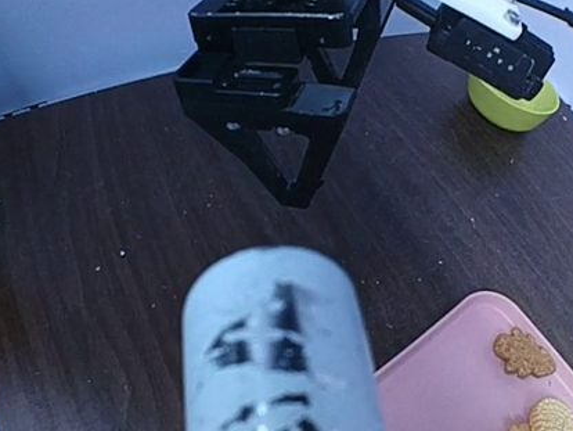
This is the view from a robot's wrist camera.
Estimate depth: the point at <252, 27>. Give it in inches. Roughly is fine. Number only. 6
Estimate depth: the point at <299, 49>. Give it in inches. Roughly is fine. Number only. 6
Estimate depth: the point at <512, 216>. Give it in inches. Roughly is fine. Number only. 16
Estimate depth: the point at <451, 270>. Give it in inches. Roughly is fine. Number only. 14
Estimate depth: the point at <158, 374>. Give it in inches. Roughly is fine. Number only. 11
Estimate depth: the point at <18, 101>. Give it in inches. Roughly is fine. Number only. 18
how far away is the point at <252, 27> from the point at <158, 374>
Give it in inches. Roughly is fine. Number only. 9
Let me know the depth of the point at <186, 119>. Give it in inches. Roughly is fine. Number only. 17
